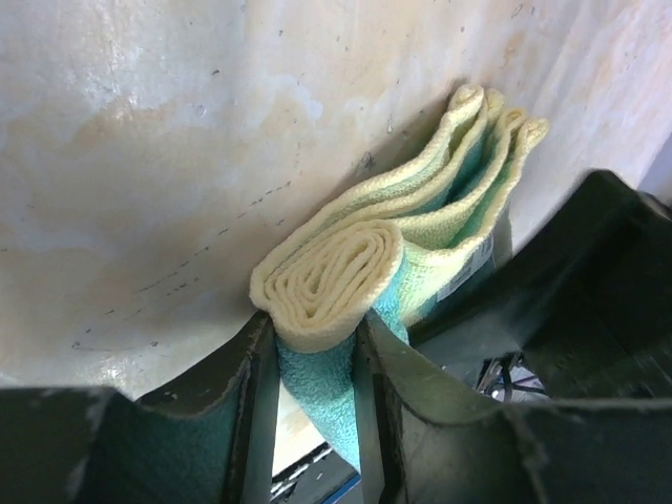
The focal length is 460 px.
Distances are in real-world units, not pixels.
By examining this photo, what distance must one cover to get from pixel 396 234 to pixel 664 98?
1.442 ft

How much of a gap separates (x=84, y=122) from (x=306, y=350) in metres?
0.079

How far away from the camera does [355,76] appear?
0.124 m

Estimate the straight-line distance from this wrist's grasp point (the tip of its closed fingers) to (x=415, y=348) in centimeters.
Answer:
6.3

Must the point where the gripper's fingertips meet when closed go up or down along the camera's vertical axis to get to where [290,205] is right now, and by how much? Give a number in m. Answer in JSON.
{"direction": "up", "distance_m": 0.033}

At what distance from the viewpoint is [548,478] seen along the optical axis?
0.110 ft

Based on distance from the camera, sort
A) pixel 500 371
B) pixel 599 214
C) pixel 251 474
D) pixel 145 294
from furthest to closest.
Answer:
pixel 500 371, pixel 599 214, pixel 145 294, pixel 251 474

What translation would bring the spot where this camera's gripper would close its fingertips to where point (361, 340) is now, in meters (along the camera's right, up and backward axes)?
(0.014, -0.004, 0.030)

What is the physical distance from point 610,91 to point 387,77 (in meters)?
0.243

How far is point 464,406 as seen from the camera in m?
0.067

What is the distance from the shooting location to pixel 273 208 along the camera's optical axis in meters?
0.127

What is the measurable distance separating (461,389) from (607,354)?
0.137 meters

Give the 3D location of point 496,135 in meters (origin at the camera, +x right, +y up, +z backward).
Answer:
(0.059, 0.043, -0.169)

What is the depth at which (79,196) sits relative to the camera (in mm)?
86

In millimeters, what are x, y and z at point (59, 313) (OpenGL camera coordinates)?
(-60, -13, -95)

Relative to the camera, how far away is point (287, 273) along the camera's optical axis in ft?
0.445

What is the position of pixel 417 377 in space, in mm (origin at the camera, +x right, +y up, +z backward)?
(15, -23, -85)

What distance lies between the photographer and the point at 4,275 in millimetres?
82

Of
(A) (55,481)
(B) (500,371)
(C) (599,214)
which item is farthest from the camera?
(B) (500,371)

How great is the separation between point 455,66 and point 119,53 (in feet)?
0.380

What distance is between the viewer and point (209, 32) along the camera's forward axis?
0.088 metres

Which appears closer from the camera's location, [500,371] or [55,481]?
[55,481]

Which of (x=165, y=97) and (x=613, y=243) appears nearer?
(x=165, y=97)

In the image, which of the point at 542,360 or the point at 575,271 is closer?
the point at 575,271

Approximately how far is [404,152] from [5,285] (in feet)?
0.408

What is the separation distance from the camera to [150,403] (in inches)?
2.82

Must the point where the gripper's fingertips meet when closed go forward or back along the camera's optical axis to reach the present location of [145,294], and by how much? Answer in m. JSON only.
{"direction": "back", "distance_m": 0.040}
